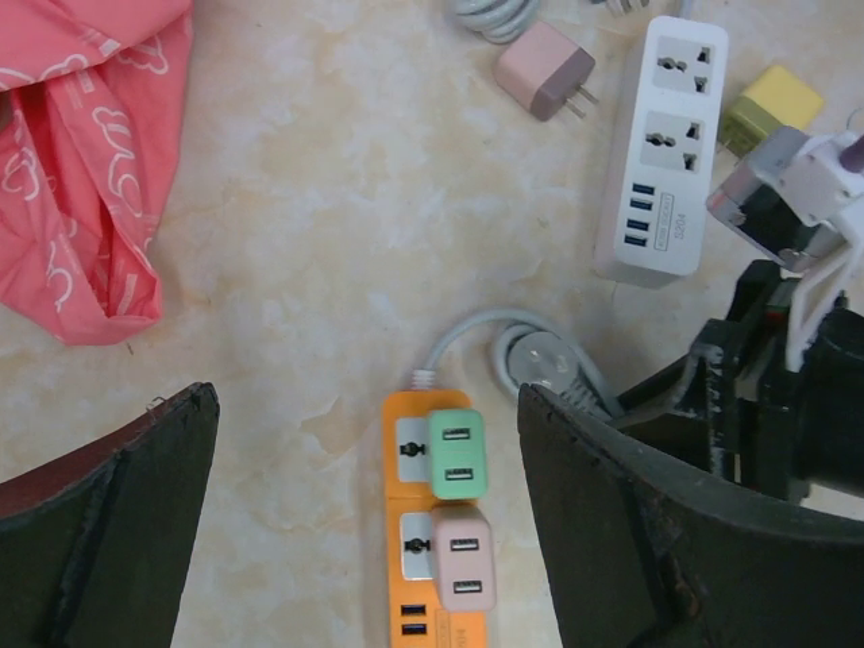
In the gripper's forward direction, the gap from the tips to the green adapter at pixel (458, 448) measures 5.6 centimetres.
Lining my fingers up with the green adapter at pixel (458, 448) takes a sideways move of 4.5 centimetres right.
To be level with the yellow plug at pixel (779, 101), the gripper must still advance 23.7 centimetres.
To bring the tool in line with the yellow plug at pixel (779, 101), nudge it right.
